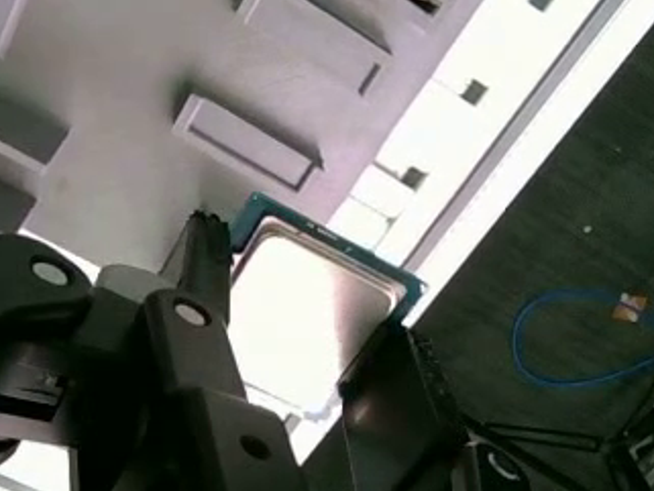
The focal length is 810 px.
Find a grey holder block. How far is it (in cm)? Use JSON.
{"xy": [206, 125], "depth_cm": 30.2}
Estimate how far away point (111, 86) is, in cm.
30.4
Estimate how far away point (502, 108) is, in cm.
31.4
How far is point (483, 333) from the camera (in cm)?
135.2
